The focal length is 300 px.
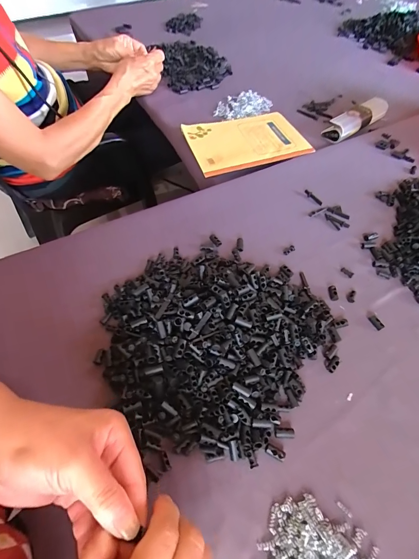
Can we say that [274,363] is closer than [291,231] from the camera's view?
Yes

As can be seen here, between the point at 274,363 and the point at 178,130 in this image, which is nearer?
the point at 274,363

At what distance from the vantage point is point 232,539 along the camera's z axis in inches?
9.70

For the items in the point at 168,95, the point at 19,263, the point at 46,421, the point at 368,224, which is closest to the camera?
the point at 46,421

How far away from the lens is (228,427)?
279mm

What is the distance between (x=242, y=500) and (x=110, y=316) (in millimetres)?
224

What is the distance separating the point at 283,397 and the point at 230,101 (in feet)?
2.001

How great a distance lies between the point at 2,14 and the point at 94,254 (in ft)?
1.820

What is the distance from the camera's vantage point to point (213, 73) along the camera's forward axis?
0.697 meters

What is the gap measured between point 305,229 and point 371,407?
241 mm

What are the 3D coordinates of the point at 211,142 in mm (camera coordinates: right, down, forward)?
(4, -255, 549)

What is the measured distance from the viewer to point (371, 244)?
42.1 cm

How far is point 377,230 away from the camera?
43.7 cm

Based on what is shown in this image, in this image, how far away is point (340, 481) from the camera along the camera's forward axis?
0.271 meters

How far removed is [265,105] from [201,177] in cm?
28.2

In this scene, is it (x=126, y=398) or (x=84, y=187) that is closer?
(x=126, y=398)

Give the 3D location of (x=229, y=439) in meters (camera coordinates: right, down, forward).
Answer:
(0.018, 0.148, 0.274)

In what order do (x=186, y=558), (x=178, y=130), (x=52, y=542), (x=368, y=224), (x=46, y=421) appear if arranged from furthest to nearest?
(x=178, y=130)
(x=368, y=224)
(x=52, y=542)
(x=46, y=421)
(x=186, y=558)

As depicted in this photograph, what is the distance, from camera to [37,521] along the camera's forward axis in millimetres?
242

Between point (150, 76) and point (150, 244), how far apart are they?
1.326ft

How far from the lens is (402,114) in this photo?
2.095 feet

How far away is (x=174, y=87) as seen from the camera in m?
0.662

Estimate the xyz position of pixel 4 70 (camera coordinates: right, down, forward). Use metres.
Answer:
(-0.337, -0.343, 0.484)
